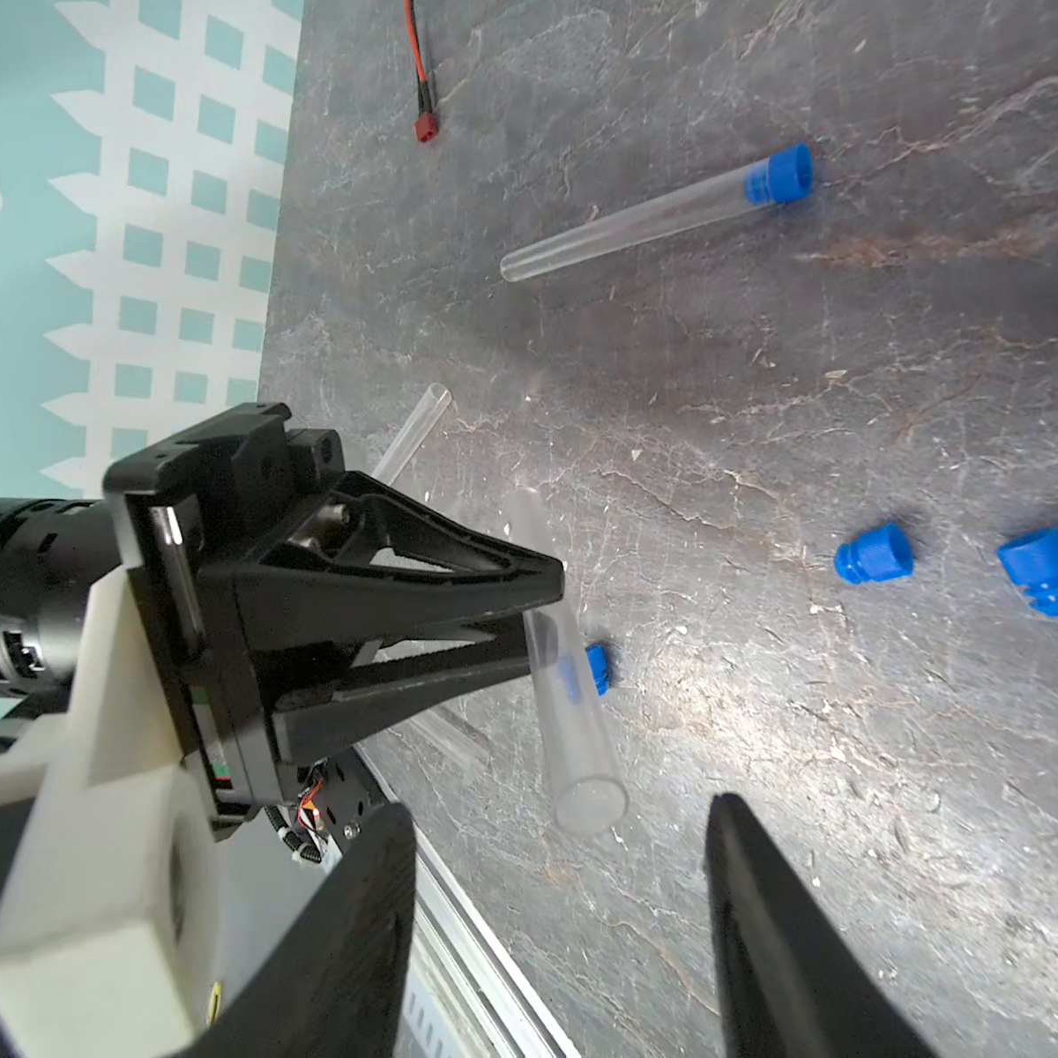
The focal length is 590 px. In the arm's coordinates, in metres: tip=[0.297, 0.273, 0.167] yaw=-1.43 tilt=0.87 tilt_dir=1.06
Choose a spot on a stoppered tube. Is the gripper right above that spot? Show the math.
Stoppered tube: pixel (637, 226)
Going straight down, the gripper lands at: (860, 676)
Offset right in the image ≈ -0.090 m
Offset up in the image ≈ 0.174 m
Image right, in the arm's axes = (cos(yaw), sin(yaw)) = (cos(-1.43), sin(-1.43)) = (0.140, -0.990)
Image up, in the arm's axes = (-sin(yaw), cos(yaw)) = (0.990, 0.140)
Move = offset right × image right + offset up × image up = -0.090 × (0.140, -0.990) + 0.174 × (0.990, 0.140) = (0.160, 0.113) m
New position = tip + move = (0.297, 0.273) + (0.160, 0.113) = (0.457, 0.386) m
Distance to move = √(0.160² + 0.113²) = 0.196 m
Lined up (within 0.02 m)? 0.196 ≥ 0.02, so no
